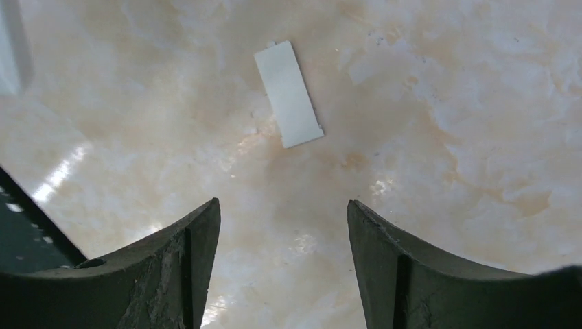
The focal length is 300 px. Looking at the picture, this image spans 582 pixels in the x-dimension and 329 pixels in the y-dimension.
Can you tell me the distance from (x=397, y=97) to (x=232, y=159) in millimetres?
112

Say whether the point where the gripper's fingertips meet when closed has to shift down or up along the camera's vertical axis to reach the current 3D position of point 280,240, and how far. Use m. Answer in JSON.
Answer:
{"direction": "down", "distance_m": 0.031}

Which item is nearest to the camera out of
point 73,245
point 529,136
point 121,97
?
point 529,136

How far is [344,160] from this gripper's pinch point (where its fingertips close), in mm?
61

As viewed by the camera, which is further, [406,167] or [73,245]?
[73,245]

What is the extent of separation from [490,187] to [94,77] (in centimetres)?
26.9

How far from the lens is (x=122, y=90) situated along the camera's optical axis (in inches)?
7.87

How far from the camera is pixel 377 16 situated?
17.1 centimetres

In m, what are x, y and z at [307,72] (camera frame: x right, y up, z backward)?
(0.010, 0.058, -0.182)

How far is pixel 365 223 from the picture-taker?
116mm

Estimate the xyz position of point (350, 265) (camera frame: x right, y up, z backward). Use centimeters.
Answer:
(4.1, -6.9, -20.5)

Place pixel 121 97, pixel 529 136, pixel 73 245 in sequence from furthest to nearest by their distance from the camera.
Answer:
1. pixel 73 245
2. pixel 121 97
3. pixel 529 136

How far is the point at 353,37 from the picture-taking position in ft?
0.574

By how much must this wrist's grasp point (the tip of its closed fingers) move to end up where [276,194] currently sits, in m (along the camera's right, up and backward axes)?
(-0.006, 0.002, -0.052)

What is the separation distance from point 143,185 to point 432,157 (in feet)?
0.646

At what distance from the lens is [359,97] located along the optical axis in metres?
0.182

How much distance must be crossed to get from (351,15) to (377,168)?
93mm

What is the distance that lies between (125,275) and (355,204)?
0.101m

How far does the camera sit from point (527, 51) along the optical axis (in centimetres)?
16.5

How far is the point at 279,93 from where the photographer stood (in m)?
0.187

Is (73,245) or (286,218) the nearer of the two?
(286,218)

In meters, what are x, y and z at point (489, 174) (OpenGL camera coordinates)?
(0.122, -0.005, -0.181)

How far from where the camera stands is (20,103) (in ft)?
0.693

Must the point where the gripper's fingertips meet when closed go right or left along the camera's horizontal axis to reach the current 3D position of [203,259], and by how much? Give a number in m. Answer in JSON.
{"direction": "left", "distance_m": 0.031}

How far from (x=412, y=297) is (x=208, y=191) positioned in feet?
0.527

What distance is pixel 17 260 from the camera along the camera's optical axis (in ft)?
0.778

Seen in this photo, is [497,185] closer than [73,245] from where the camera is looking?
Yes
